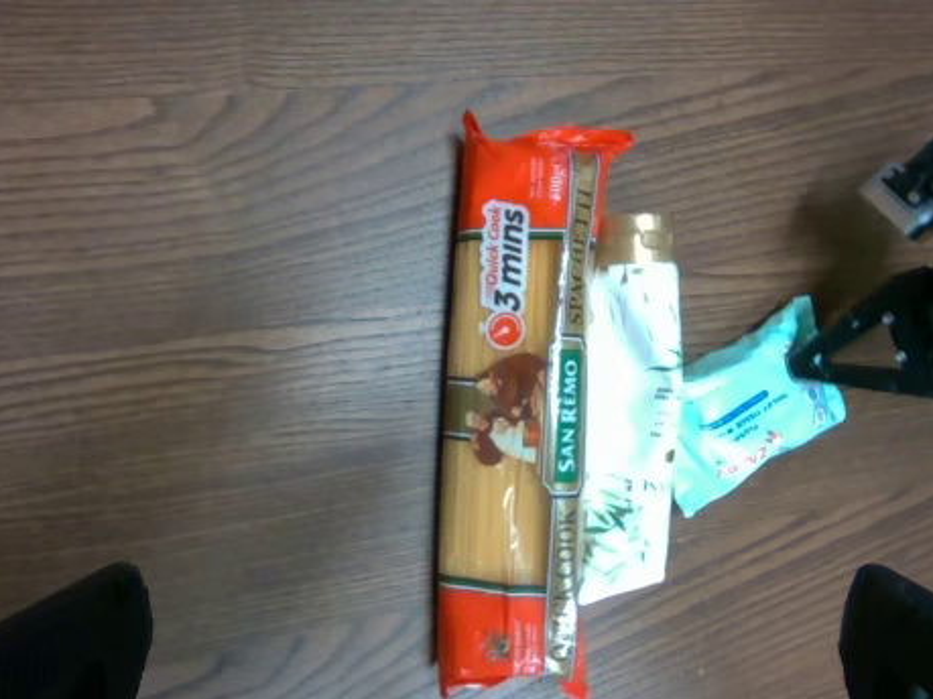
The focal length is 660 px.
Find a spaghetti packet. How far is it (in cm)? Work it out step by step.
Position in the image: (533, 173)
Edges: (505, 679), (547, 130)
Size in the image = √((547 - 505)² + (679 - 130)²) = 551 px
Real size ≈ 28.2 cm
Distance from the camera = focal length × real size / size in the image = 660 × 28.2 / 551 = 33.8 cm
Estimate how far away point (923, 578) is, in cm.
44.5
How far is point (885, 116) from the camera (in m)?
0.437
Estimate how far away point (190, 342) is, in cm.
33.4
